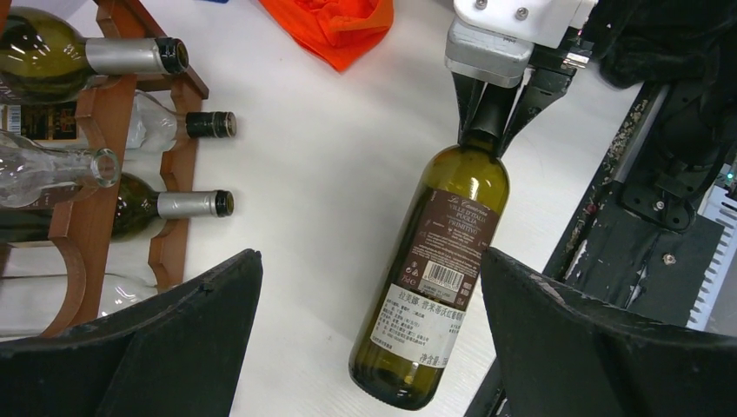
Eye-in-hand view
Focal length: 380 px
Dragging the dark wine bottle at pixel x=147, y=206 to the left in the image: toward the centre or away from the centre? away from the centre
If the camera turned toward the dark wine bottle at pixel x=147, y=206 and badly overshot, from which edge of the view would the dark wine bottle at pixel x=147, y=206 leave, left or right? right
